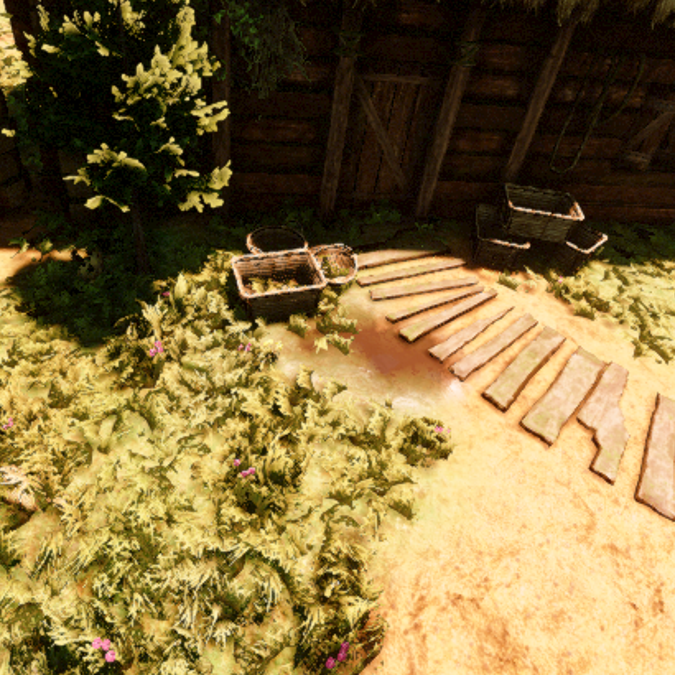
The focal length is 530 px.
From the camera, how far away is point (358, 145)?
22.2 ft

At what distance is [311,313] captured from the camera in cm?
593

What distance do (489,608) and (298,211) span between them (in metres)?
5.04

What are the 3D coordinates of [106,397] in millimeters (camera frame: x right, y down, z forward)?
(-2075, 509, 4776)

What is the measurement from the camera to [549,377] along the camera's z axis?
5805 millimetres

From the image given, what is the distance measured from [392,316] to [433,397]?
3.56 feet

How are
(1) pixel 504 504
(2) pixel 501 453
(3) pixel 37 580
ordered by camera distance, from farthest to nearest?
1. (2) pixel 501 453
2. (1) pixel 504 504
3. (3) pixel 37 580

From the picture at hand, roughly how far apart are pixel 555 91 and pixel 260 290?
14.9 feet

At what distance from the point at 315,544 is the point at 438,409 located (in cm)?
178

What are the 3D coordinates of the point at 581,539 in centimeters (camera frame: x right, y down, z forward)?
(198, 160, 463)

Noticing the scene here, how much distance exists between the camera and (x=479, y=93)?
20.8 ft

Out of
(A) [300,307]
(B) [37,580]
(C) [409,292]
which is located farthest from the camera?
(C) [409,292]

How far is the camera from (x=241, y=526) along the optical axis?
4306 mm

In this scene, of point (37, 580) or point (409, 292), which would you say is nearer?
point (37, 580)

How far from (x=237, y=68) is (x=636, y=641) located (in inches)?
252

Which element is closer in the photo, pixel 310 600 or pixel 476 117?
pixel 310 600

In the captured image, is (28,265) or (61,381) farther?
(28,265)

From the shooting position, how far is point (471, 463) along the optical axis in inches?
195

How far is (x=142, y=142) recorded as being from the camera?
434 cm

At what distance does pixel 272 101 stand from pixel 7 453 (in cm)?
453

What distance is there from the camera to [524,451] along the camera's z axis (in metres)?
5.12

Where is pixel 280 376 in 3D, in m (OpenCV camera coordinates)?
(-0.56, 0.35, 5.26)

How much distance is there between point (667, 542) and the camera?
471cm
